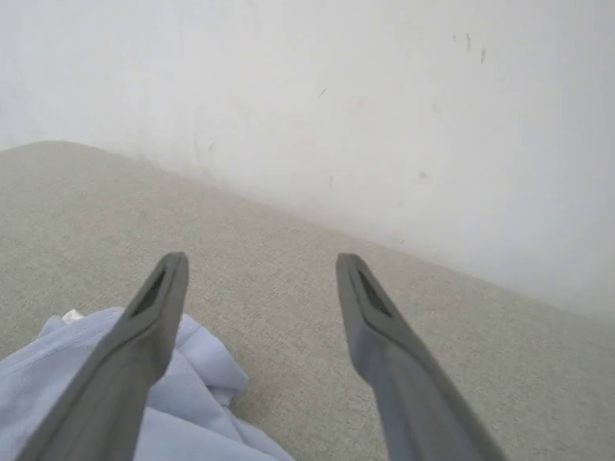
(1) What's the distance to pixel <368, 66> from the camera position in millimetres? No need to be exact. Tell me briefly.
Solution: 496 mm from the camera.
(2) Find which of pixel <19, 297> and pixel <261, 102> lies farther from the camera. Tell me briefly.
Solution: Pixel <261, 102>.
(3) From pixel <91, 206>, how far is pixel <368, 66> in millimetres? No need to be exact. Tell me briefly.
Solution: Straight line: 375 mm.
